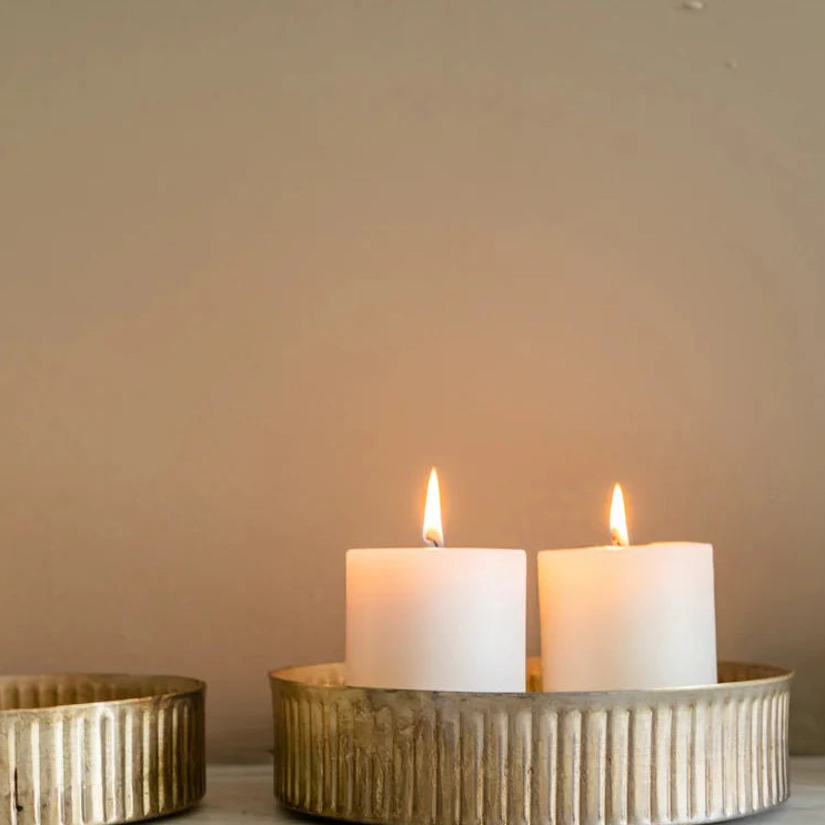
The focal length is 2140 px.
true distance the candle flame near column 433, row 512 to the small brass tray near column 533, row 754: 0.118 metres
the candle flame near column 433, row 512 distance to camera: 0.878 metres
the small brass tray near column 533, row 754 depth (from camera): 0.808 metres
